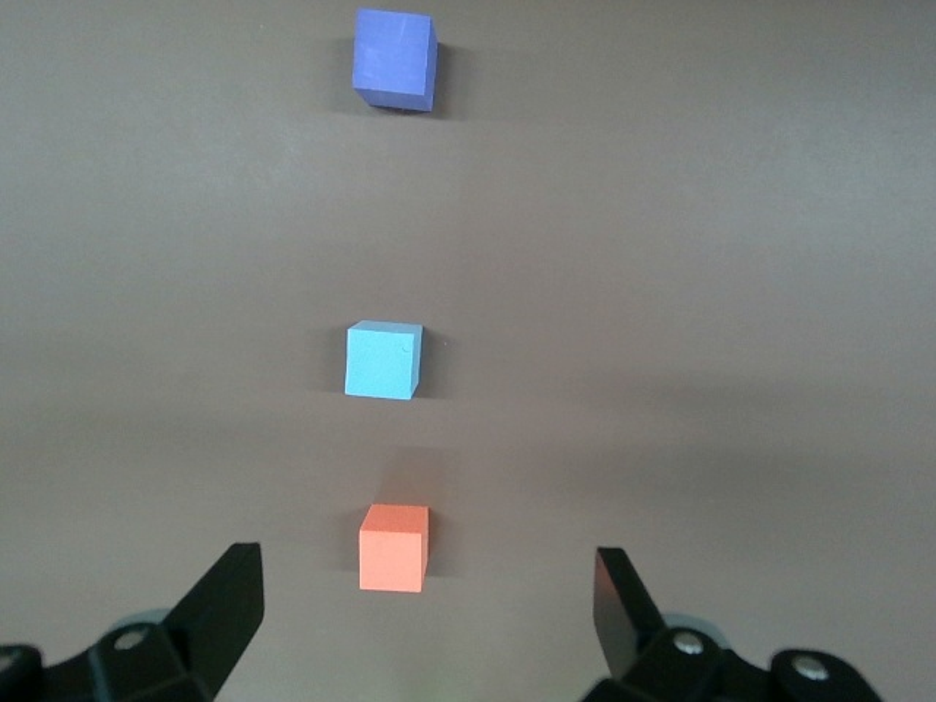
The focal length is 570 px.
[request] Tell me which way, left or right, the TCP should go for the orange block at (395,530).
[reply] Left, no doubt.
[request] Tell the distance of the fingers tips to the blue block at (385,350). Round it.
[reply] Approximately 34 centimetres.
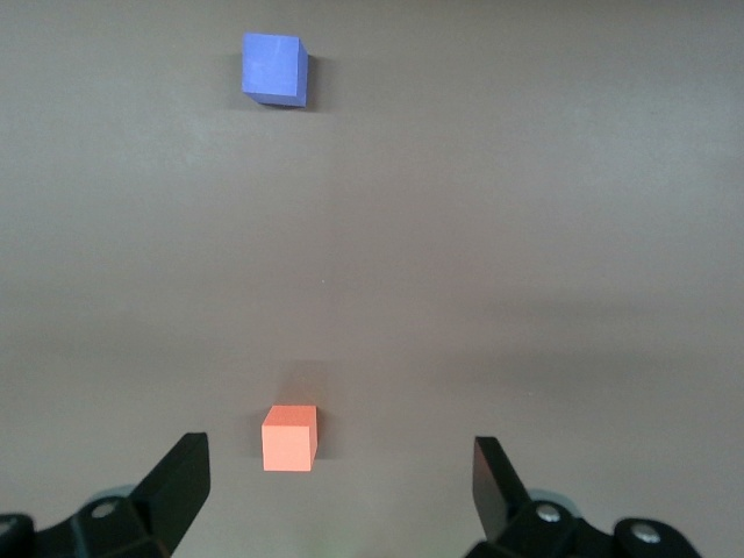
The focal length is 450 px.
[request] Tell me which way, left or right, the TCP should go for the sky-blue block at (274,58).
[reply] Left, no doubt.
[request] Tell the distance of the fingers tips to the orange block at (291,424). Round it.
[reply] Approximately 44 centimetres.
